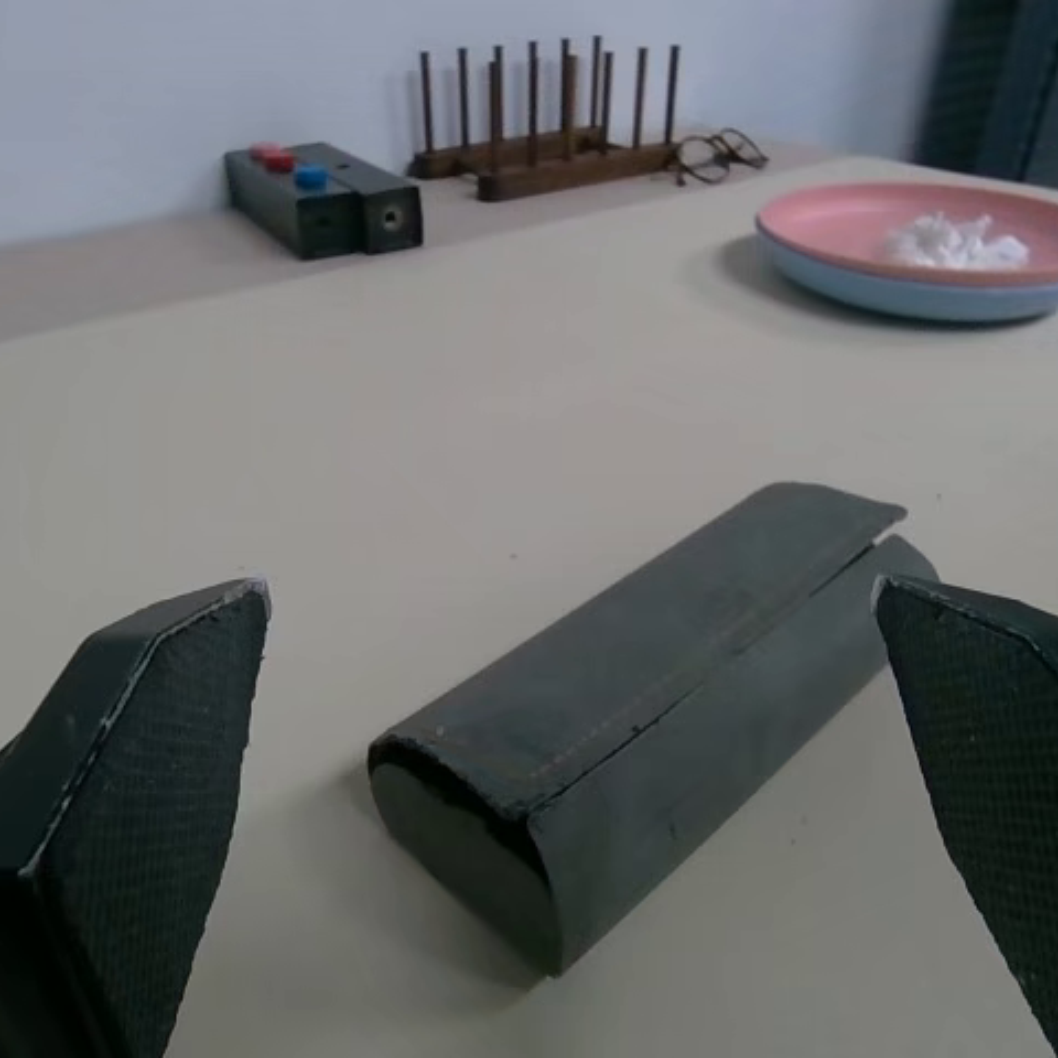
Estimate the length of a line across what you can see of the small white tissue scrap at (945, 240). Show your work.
True span ≈ 7.3 cm
Opposite edges: (889, 236), (1026, 246)
Span in the image = √((1026 - 889)² + (246 - 236)²) = 137 px
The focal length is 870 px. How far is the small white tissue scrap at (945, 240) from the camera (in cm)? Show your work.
Distance = focal length × true span / span in the image = 870 × 7.3 / 137 = 46.4 cm
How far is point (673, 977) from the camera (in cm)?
17.0
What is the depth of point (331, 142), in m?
0.716
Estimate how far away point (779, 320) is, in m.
0.470
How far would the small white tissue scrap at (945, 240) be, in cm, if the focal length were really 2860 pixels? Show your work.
Distance = focal length × true span / span in the image = 2860 × 7.3 / 137 = 152.4 cm
